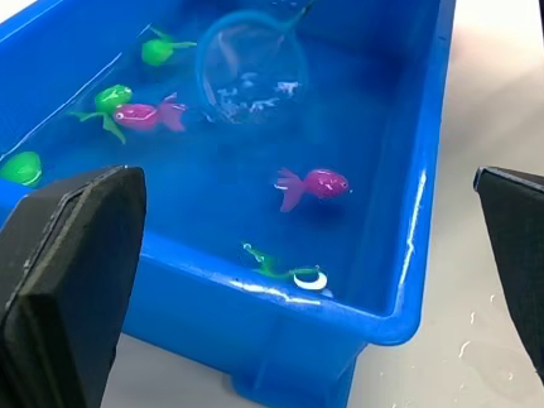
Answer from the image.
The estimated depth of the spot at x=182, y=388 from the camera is 204 mm.
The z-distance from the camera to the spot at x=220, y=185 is 254 mm.
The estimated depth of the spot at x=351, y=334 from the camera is 147 mm.
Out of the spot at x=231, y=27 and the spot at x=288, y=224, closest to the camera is the spot at x=288, y=224.
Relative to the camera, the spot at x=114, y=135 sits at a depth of 265 mm.
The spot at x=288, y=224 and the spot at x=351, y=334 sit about 105 mm from each other.
